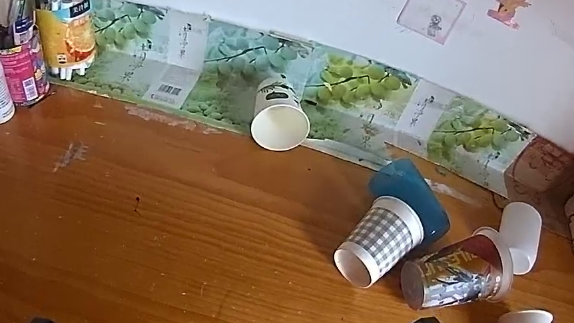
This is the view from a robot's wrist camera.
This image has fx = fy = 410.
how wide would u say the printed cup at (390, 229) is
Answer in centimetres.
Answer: ~5.8 centimeters.
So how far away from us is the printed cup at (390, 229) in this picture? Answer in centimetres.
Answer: ~40.3 centimeters.
